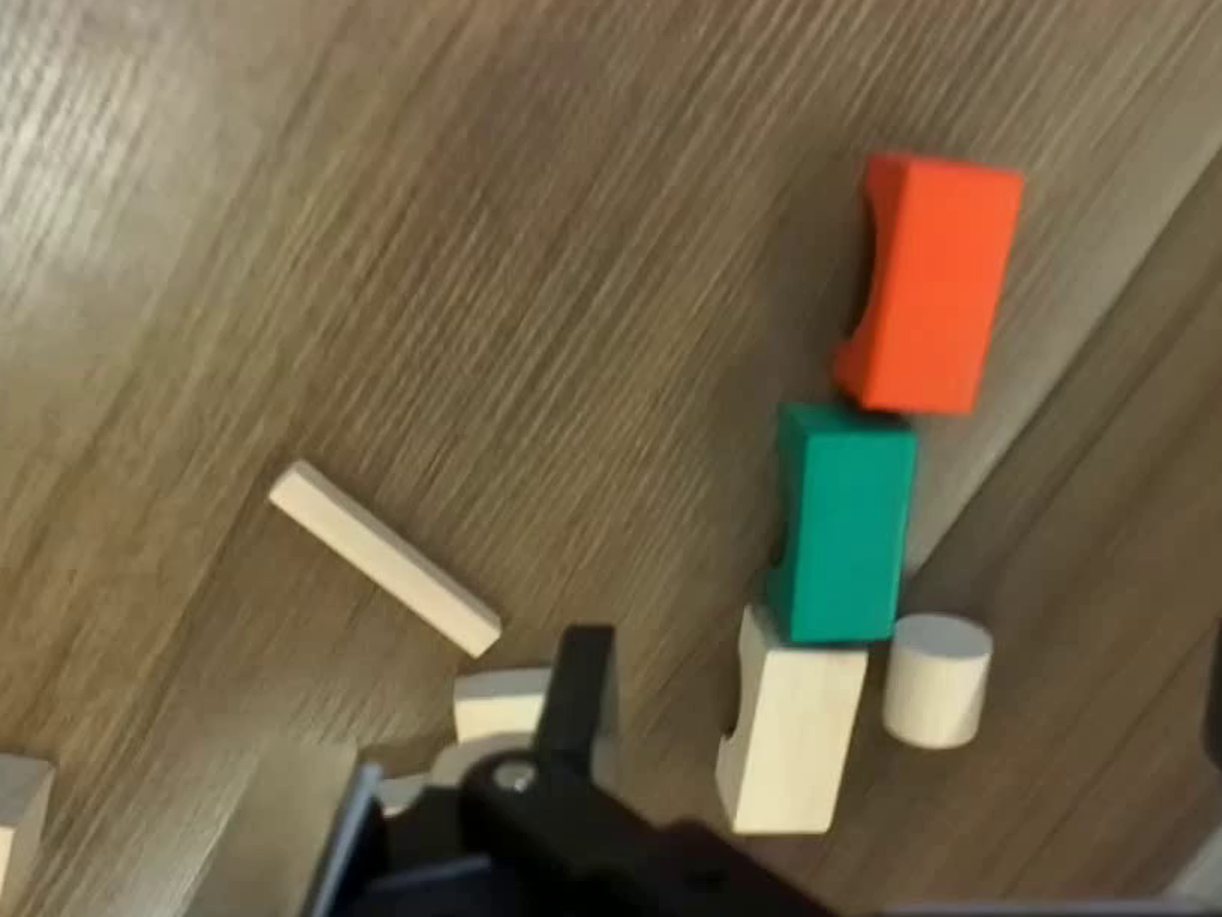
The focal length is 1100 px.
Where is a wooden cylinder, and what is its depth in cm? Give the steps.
Pixel: (936, 679)
Edges: (924, 748), (947, 615)
Size in the image = sqrt((947 - 924)**2 + (748 - 615)**2) = 135 px
True size ~ 4.1 cm
Distance from the camera = focal length * true size / size in the image = 1100 * 4.1 / 135 = 33.4 cm
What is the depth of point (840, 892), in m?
0.381
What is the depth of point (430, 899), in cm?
11.1
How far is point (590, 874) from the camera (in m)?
0.091
